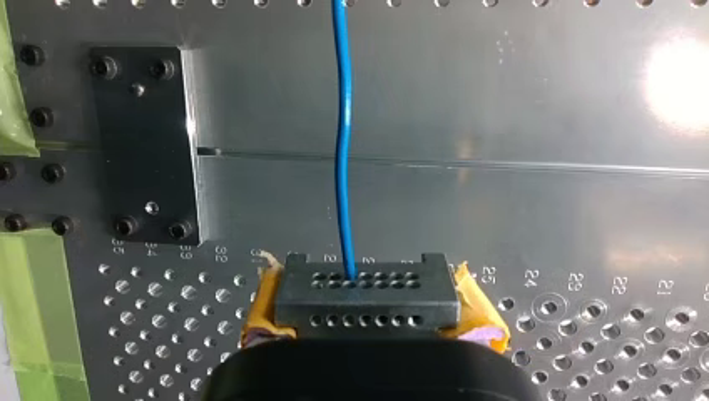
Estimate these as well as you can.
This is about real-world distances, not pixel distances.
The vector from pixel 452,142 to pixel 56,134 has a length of 204 mm.
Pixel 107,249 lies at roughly 281 mm from the camera.
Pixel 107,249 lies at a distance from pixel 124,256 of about 10 mm.
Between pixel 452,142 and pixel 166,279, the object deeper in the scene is pixel 166,279.
